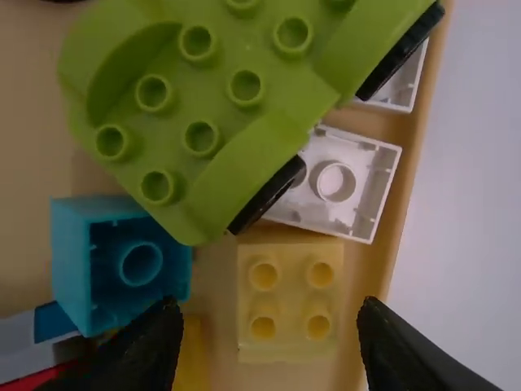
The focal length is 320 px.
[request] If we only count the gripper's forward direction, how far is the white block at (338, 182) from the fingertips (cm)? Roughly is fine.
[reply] 2 centimeters.
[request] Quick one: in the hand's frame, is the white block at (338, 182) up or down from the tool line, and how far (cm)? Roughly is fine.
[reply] Up 3 centimeters.
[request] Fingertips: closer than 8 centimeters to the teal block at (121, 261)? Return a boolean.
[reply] True
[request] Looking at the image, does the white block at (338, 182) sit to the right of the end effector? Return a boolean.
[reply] True
